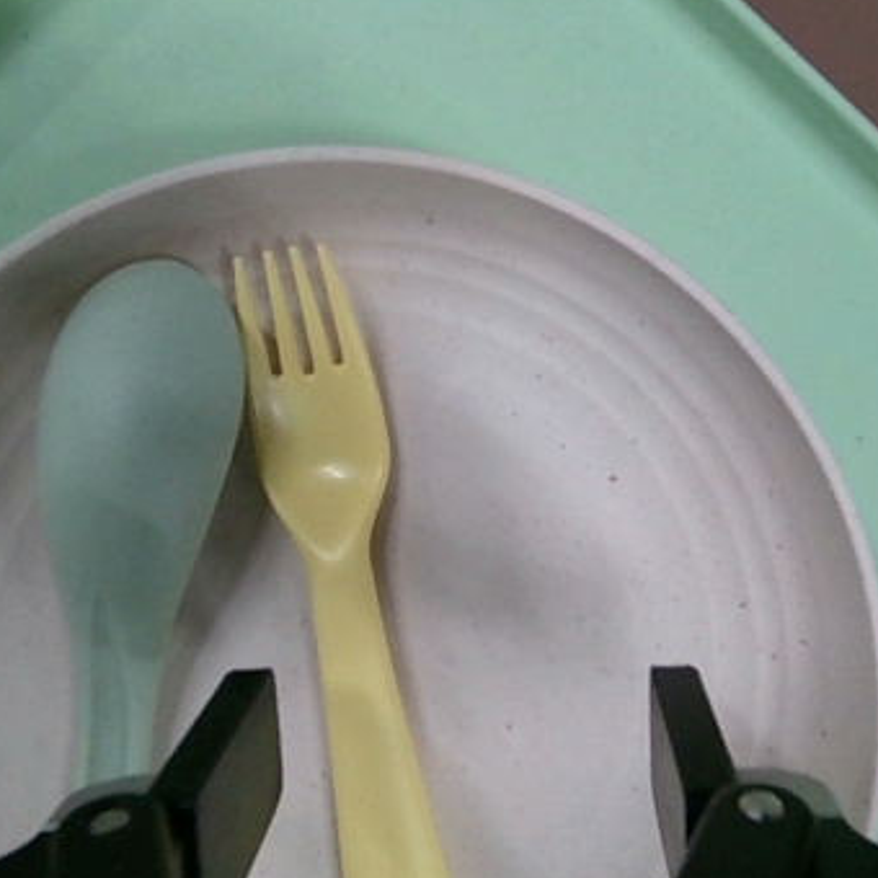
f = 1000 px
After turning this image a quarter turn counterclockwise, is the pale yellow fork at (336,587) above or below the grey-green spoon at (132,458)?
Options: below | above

above

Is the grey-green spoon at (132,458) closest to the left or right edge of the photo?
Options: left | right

left

